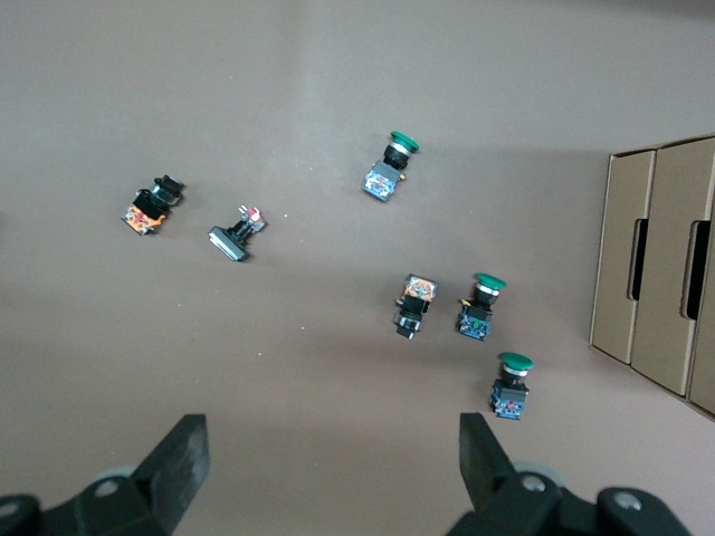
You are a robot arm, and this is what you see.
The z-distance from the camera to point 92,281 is 21.9 inches.
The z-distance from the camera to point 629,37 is 20.1 inches.
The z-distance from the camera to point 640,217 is 18.4 inches.
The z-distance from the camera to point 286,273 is 21.7 inches.
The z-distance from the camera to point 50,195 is 21.4 inches.
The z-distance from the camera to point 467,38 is 20.2 inches.
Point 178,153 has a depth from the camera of 21.1 inches.
